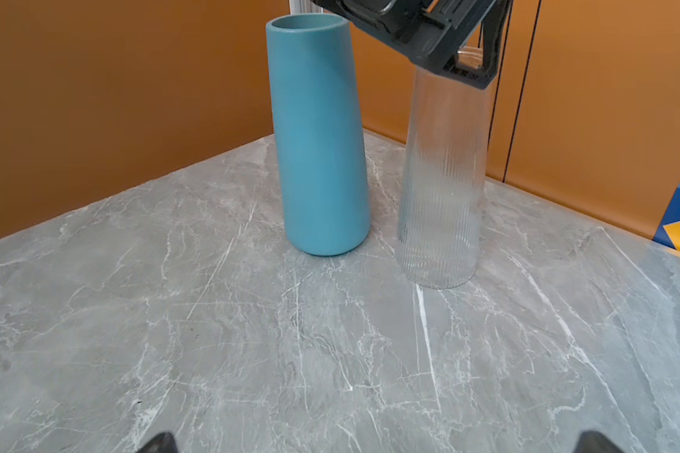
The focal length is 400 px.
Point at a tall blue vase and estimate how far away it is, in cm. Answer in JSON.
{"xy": [319, 138], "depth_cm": 36.5}
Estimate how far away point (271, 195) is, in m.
0.539
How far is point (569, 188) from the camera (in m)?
0.546
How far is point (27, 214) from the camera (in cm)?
53.7
